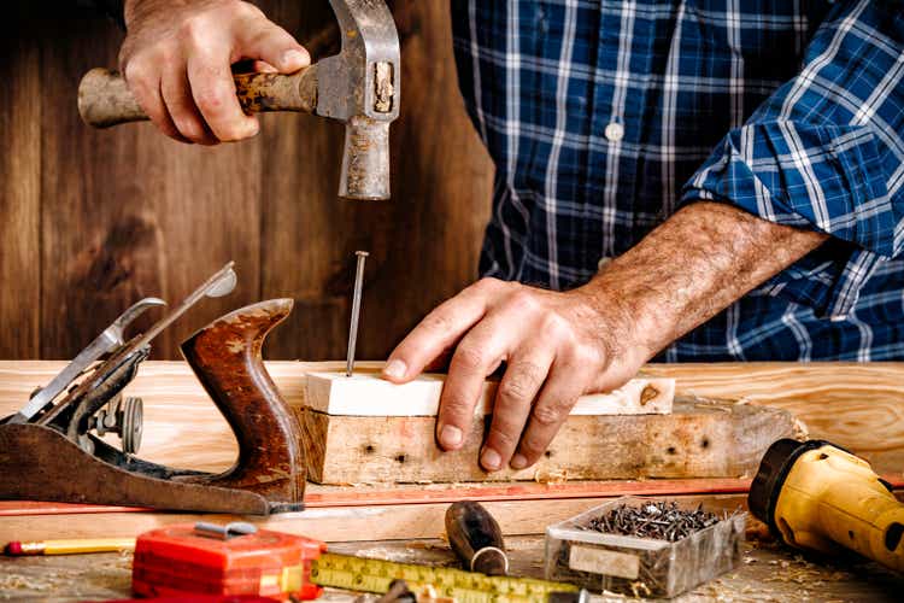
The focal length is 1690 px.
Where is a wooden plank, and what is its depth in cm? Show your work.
Position in the image: (567, 454)
Endpoints: (310, 454), (791, 432)
Size in pixels = √((791 − 310)² + (454 − 432)²) = 482 px
Real size ≈ 30.6 cm
Depth = focal length × real size / size in pixels = 1690 × 30.6 / 482 = 107.3 cm
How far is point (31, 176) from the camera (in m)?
1.434
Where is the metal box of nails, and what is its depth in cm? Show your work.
Position in the image: (643, 548)
Endpoints: (546, 552), (741, 538)
Size in pixels = √((741 − 546)² + (552 − 538)²) = 196 px
Real size ≈ 10.4 cm
Depth = focal length × real size / size in pixels = 1690 × 10.4 / 196 = 89.7 cm
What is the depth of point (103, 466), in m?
0.947
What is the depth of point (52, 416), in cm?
94.3
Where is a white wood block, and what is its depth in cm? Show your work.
Position in the image: (428, 397)
Endpoints: (305, 397), (674, 397)
Size in pixels = 674 − 305 = 369 px
Real size ≈ 22.4 cm
Depth = focal length × real size / size in pixels = 1690 × 22.4 / 369 = 102.6 cm
